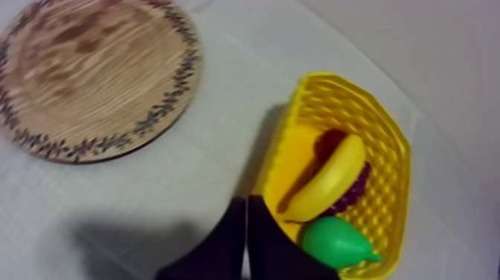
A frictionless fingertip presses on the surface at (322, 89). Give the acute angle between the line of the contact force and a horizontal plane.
Approximately 2°.

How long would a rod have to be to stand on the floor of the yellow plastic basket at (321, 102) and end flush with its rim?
Approximately 10.6 centimetres.

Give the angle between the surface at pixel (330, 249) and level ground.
Approximately 41°.

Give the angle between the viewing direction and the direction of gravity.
Approximately 31°.

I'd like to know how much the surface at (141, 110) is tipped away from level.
Approximately 9°.

